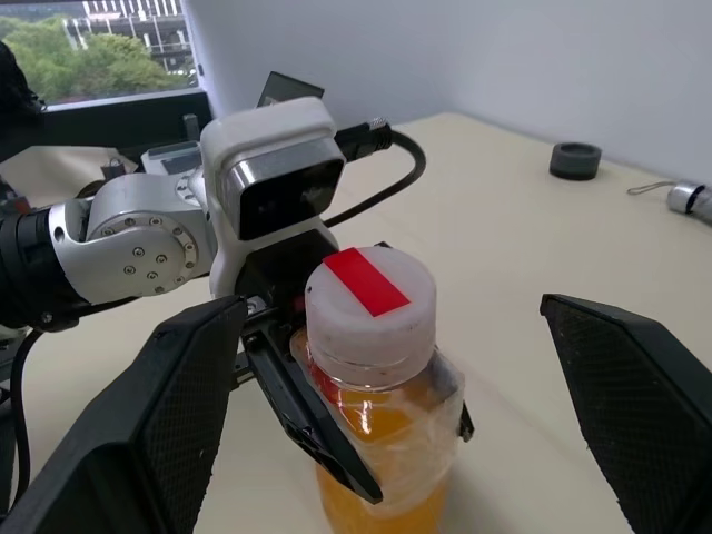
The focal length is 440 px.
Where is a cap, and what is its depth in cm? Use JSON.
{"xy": [369, 296], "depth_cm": 13.1}
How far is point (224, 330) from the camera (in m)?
0.088
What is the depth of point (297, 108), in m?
0.167
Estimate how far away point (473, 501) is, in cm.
24.7
